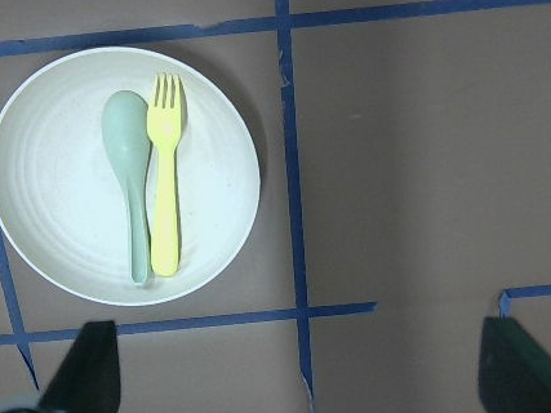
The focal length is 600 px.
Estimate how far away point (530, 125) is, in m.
0.459
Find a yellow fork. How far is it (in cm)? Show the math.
Pixel: (164, 111)
Opposite edges: (164, 74), (164, 275)
Apparent size = 275 − 74 = 201 px
Physical size ≈ 15.5 cm
Depth = focal length × physical size ÷ apparent size = 600 × 15.5 ÷ 201 = 46.3 cm
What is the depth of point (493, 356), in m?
0.136
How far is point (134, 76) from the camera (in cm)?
44.0
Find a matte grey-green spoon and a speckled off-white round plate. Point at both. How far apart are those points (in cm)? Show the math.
Matte grey-green spoon: at (128, 143), depth ≈ 43.9 cm
Speckled off-white round plate: at (53, 183), depth ≈ 46.3 cm
Gap across the image ≈ 6.9 cm
Depth gap = 46.3 − 43.9 = 2.4 cm
Distance = √(gap across the image² + depth gap²) = √(6.9² + 2.4²) = 7.3 cm
